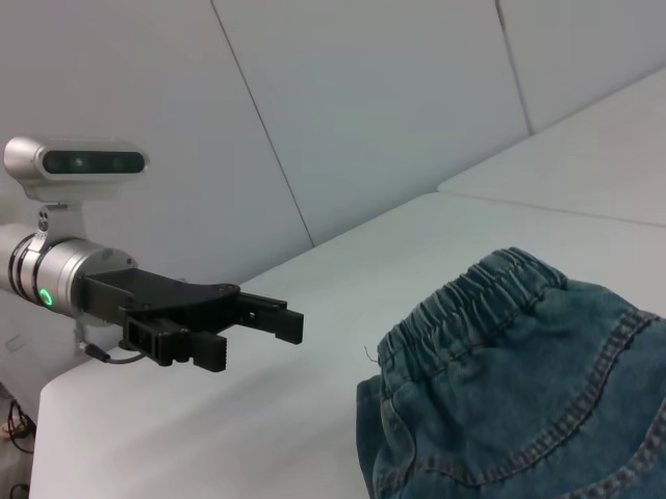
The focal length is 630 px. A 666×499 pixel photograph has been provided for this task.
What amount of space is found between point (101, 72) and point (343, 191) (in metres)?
0.350

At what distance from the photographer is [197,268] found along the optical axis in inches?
33.55

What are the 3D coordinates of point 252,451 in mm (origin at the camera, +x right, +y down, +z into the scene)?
(-66, 152, 479)

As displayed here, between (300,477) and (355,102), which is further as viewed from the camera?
(355,102)

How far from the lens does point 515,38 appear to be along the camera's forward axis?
0.935 meters

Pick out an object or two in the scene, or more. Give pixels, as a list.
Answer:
- shorts [520, 395]

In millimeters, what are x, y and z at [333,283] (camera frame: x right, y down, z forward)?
(-7, 38, 736)

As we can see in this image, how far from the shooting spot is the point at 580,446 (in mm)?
328

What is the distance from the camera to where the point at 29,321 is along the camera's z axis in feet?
2.564

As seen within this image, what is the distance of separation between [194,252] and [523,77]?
55.3 centimetres

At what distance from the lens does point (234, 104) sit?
0.819 metres

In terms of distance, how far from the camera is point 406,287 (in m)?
0.647

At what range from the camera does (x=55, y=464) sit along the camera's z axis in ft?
1.917

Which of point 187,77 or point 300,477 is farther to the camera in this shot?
point 187,77

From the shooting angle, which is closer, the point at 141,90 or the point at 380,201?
the point at 141,90

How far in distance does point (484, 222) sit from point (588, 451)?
0.430 metres

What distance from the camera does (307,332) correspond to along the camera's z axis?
0.638 metres

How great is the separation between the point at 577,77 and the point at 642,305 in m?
0.632
